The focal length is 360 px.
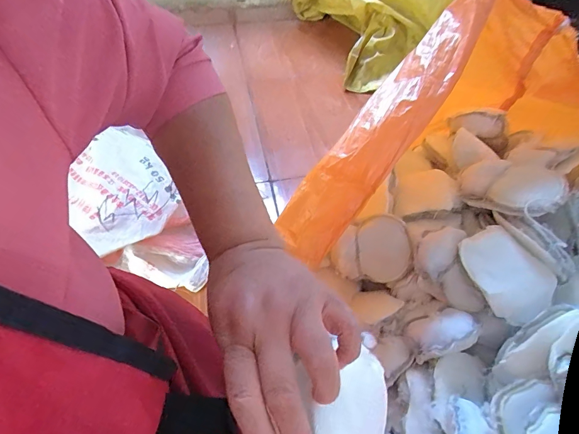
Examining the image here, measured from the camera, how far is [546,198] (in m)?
0.632

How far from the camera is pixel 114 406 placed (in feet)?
0.596

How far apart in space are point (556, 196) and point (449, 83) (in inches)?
11.04

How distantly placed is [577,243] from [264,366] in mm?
678

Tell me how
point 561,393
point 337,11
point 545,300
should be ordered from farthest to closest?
point 337,11, point 545,300, point 561,393

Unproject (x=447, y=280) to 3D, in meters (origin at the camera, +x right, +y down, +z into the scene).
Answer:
(0.288, 0.117, 0.656)

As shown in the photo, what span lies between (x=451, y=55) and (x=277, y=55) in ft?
3.612

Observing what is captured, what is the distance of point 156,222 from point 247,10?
4.796 ft

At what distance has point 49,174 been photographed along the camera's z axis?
20.0 centimetres

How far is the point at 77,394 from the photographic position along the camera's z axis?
6.46 inches

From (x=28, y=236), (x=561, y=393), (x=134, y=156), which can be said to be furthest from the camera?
(x=134, y=156)

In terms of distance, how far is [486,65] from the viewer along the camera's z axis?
753 millimetres

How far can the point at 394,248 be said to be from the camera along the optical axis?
28.17 inches

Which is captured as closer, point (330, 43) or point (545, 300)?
point (545, 300)

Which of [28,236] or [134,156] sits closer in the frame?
[28,236]

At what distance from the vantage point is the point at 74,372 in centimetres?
16.3

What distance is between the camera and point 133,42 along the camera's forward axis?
25.9cm

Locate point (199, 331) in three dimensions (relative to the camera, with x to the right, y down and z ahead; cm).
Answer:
(-9.0, 11.5, 35.9)

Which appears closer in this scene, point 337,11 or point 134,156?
point 134,156

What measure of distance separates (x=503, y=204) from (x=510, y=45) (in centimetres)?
31.1

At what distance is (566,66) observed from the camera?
0.685 m

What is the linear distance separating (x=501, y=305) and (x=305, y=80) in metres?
1.206

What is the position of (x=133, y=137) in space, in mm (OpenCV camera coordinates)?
(-404, -206, 929)
